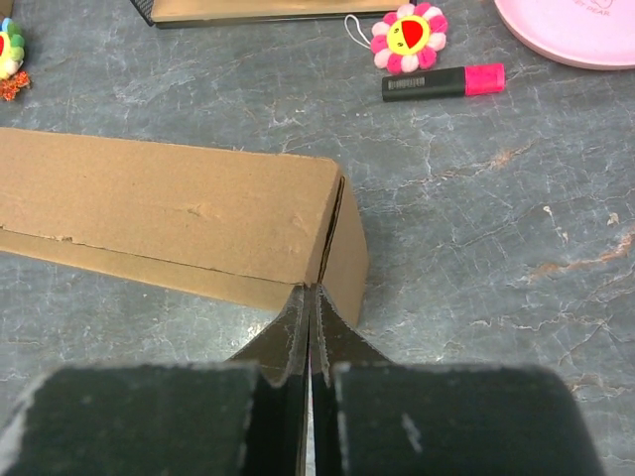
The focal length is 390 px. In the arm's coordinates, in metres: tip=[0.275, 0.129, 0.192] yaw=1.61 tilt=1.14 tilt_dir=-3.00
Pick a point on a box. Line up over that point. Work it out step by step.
Box: pixel (239, 227)
Spot straight below the gripper: (358, 321)
Error right in the picture ≈ -0.028 m
Error up in the picture ≈ 0.026 m
Picture right, in the arm's axes = (cos(yaw), sin(yaw)) = (cos(1.61), sin(1.61)) = (-0.039, 0.999)
Picture up, in the arm's axes = (-sin(yaw), cos(yaw)) = (-0.999, -0.039)
Move = error right * picture right + error up * picture up = -0.028 * (-0.039, 0.999) + 0.026 * (-0.999, -0.039) = (-0.025, -0.029) m
New position = tip + move = (0.275, 0.129) + (-0.025, -0.029) = (0.250, 0.100) m
Distance to move = sqrt((-0.025)^2 + (-0.029)^2) = 0.038 m
Lined up before moving (within 0.02 m)? 0.038 >= 0.02, so no
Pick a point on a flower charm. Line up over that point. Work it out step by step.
Flower charm: pixel (409, 39)
Spot straight below the gripper: (358, 321)
Error right in the picture ≈ 0.058 m
Error up in the picture ≈ 0.254 m
Picture right, in the arm's axes = (cos(yaw), sin(yaw)) = (cos(1.61), sin(1.61)) = (-0.039, 0.999)
Picture up, in the arm's axes = (-sin(yaw), cos(yaw)) = (-0.999, -0.039)
Move = error right * picture right + error up * picture up = 0.058 * (-0.039, 0.999) + 0.254 * (-0.999, -0.039) = (-0.256, 0.048) m
New position = tip + move = (0.275, 0.129) + (-0.256, 0.048) = (0.019, 0.177) m
Distance to move = sqrt((-0.256)^2 + 0.048^2) = 0.260 m
Lined up before moving (within 0.02 m)? 0.260 >= 0.02, so no
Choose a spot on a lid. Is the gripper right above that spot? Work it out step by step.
Lid: pixel (596, 37)
Spot straight below the gripper: (358, 321)
Error right in the picture ≈ 0.218 m
Error up in the picture ≈ 0.239 m
Picture right, in the arm's axes = (cos(yaw), sin(yaw)) = (cos(1.61), sin(1.61)) = (-0.039, 0.999)
Picture up, in the arm's axes = (-sin(yaw), cos(yaw)) = (-0.999, -0.039)
Move = error right * picture right + error up * picture up = 0.218 * (-0.039, 0.999) + 0.239 * (-0.999, -0.039) = (-0.247, 0.208) m
New position = tip + move = (0.275, 0.129) + (-0.247, 0.208) = (0.028, 0.337) m
Distance to move = sqrt((-0.247)^2 + 0.208^2) = 0.323 m
Lined up (within 0.02 m)? 0.323 >= 0.02, so no
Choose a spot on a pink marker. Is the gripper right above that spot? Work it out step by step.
Pink marker: pixel (468, 79)
Spot straight below the gripper: (358, 321)
Error right in the picture ≈ 0.106 m
Error up in the picture ≈ 0.204 m
Picture right, in the arm's axes = (cos(yaw), sin(yaw)) = (cos(1.61), sin(1.61)) = (-0.039, 0.999)
Picture up, in the arm's axes = (-sin(yaw), cos(yaw)) = (-0.999, -0.039)
Move = error right * picture right + error up * picture up = 0.106 * (-0.039, 0.999) + 0.204 * (-0.999, -0.039) = (-0.208, 0.098) m
New position = tip + move = (0.275, 0.129) + (-0.208, 0.098) = (0.067, 0.227) m
Distance to move = sqrt((-0.208)^2 + 0.098^2) = 0.230 m
Lined up (within 0.02 m)? 0.230 >= 0.02, so no
